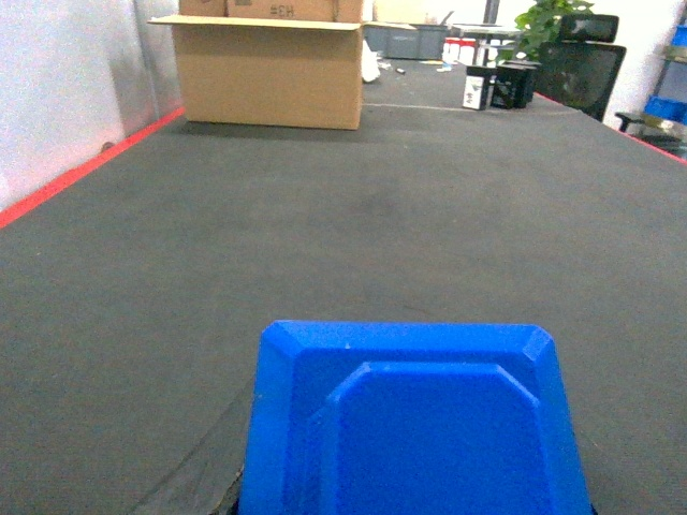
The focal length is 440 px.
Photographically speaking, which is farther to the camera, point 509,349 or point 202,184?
point 202,184

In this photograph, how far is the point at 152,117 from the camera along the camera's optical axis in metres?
1.165

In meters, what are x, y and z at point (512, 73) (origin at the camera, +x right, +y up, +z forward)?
(0.542, 0.668, 1.470)

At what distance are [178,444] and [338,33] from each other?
3.233ft

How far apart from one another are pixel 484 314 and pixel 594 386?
0.413 feet

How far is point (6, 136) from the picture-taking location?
676mm

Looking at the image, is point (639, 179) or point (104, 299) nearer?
point (104, 299)

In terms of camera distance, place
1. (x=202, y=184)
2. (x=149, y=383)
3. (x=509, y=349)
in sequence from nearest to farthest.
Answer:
(x=509, y=349) → (x=149, y=383) → (x=202, y=184)

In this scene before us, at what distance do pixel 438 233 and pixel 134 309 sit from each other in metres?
0.415

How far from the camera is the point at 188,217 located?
65.8 cm

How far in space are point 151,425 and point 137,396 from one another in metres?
0.036

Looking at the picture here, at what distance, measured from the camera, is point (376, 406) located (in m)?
0.061

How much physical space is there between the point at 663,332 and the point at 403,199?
16.87 inches

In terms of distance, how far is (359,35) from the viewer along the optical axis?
3.286ft

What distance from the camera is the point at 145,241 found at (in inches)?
23.19

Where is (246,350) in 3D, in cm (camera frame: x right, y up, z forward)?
(-10.2, -7.8, 41.4)

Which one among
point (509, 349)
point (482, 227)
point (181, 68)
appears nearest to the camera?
point (509, 349)

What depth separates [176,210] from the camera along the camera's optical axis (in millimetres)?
680

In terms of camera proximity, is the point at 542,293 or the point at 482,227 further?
the point at 482,227

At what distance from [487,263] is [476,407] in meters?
0.535

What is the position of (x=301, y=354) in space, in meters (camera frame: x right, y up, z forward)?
(-0.008, -0.013, 0.066)

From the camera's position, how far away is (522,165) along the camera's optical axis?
37.42 inches

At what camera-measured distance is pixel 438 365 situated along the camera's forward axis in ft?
0.214
